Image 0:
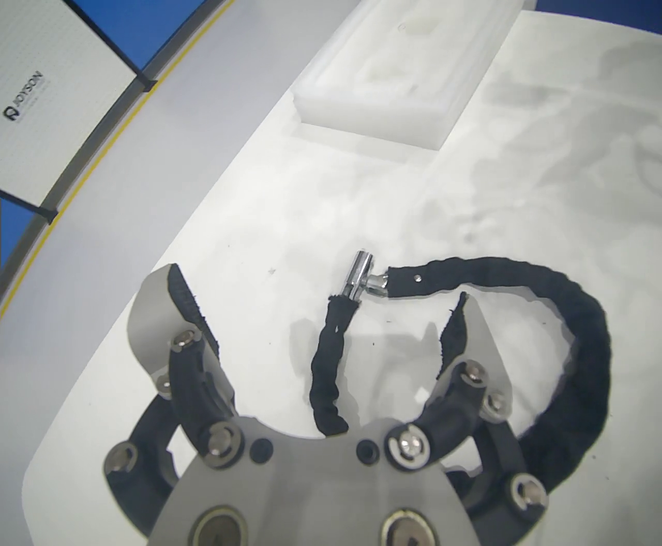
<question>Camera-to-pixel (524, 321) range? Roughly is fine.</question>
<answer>Along the camera's viewing axis, pixel (524, 321) is 19 centimetres out.</answer>
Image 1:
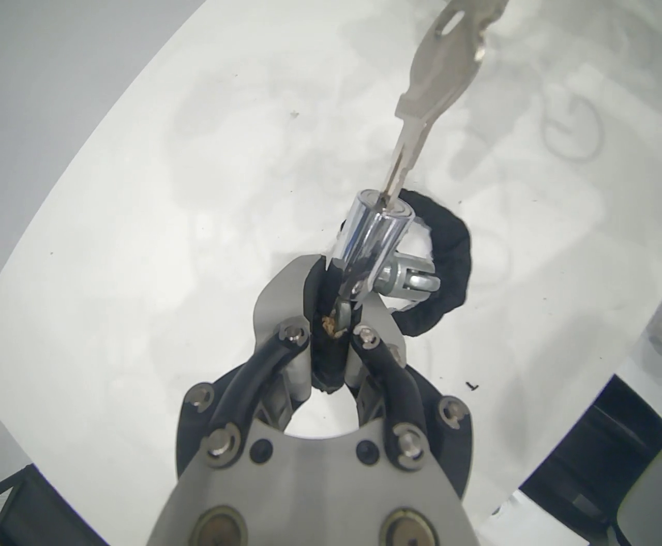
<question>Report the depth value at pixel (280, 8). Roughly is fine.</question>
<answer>From the viewpoint of this photo, pixel (280, 8) is 26 centimetres away.</answer>
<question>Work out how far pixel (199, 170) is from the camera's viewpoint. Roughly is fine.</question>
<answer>The distance between the camera and pixel (199, 170) comes out to 26 centimetres.</answer>
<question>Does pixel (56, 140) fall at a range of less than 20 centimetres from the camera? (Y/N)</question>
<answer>N</answer>
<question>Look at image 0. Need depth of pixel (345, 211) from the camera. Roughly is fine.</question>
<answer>Pixel (345, 211) sits 28 centimetres from the camera.</answer>
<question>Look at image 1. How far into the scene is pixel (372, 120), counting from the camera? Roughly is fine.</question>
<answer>Relative to the camera, pixel (372, 120) sits at a depth of 25 centimetres.</answer>
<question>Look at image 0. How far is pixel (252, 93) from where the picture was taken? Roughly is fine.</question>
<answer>The range from the camera to pixel (252, 93) is 175 centimetres.</answer>
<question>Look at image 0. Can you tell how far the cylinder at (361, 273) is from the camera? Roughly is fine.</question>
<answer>The distance between the camera and the cylinder at (361, 273) comes out to 24 centimetres.</answer>
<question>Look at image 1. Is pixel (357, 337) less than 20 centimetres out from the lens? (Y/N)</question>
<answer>Y</answer>
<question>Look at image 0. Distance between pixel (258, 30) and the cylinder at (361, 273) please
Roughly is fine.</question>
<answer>Pixel (258, 30) and the cylinder at (361, 273) sit about 283 centimetres from each other.</answer>
